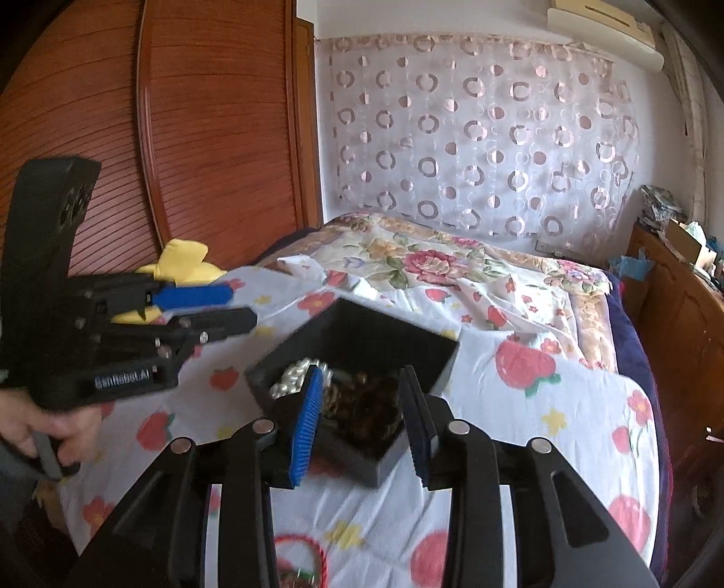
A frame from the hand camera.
The camera's distance to the spot at pixel x=581, y=368 comes out to 9.4 inches.
The spot at pixel x=540, y=281 sits 35.9 inches from the camera.
Along the camera's viewing axis, the spot at pixel x=482, y=181 is 63.0 inches out.
The picture puts the spot at pixel x=491, y=205 at a depth of 65.4 inches.
